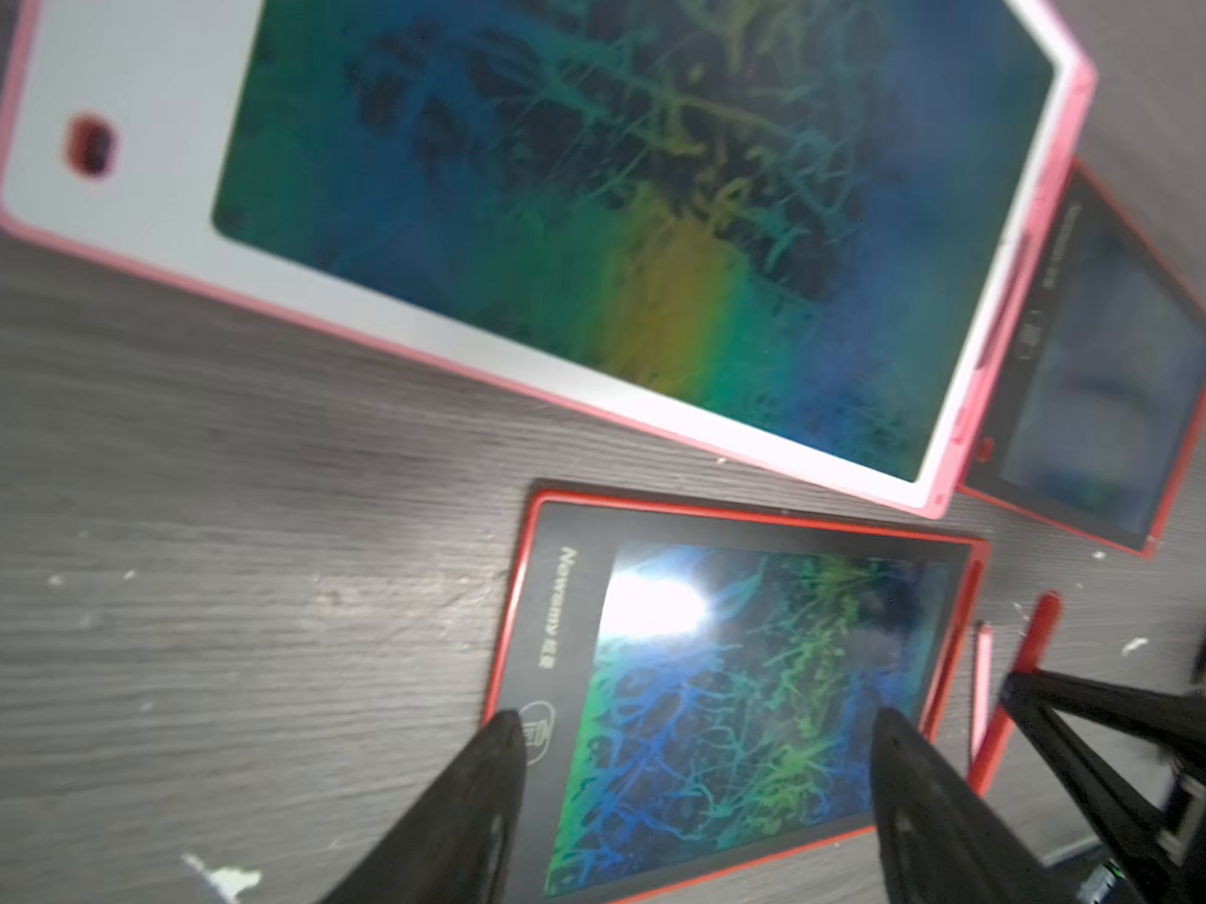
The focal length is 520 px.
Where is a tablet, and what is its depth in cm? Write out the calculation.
Pixel: (711, 644)
Opposite edges: (708, 877), (750, 513)
Apparent size = √((750 − 708)² + (877 − 513)²) = 366 px
Actual size ≈ 13.9 cm
Distance from the camera = focal length × actual size / apparent size = 520 × 13.9 / 366 = 19.7 cm
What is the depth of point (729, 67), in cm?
14.6
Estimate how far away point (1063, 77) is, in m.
0.212
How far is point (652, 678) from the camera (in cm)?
17.5
